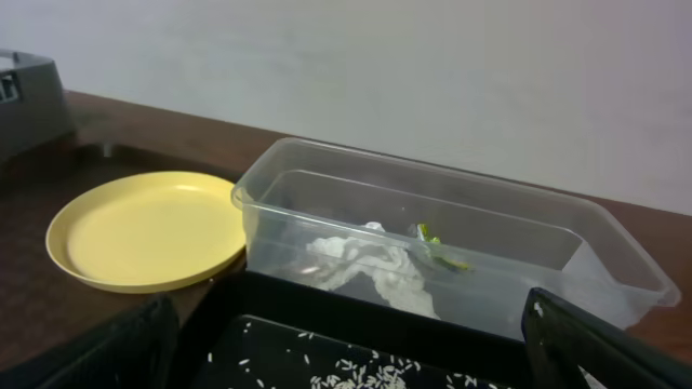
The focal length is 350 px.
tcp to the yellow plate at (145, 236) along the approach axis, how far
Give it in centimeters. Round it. approx. 22cm
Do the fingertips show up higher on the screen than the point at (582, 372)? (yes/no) yes
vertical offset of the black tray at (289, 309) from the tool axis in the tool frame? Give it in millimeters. down by 126mm
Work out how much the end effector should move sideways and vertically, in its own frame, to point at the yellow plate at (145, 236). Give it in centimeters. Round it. left by 20cm; down by 11cm
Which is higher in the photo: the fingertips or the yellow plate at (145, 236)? the yellow plate at (145, 236)
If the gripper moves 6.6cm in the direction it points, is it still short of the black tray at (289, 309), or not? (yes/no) yes
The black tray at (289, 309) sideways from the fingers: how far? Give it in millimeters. left by 43mm
